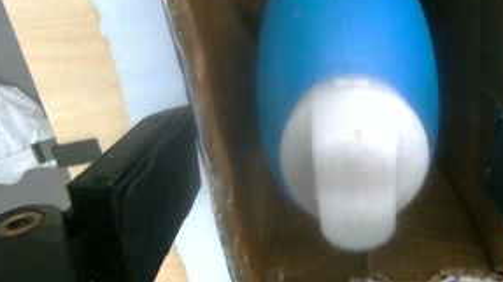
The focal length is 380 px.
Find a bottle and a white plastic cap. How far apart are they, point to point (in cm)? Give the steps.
Bottle: pixel (347, 88), depth: about 8.4 cm
White plastic cap: pixel (354, 142), depth: about 8.2 cm
Offset in the image plane: about 1.2 cm
Depth offset = 8.4 - 8.2 = 0.2 cm
Straight-line distance = sqrt(offset in the image plane^2 + depth offset^2) = sqrt(1.2^2 + 0.2^2) = 1.2 cm
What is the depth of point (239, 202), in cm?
13.3
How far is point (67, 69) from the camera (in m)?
0.305
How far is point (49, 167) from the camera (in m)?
1.056
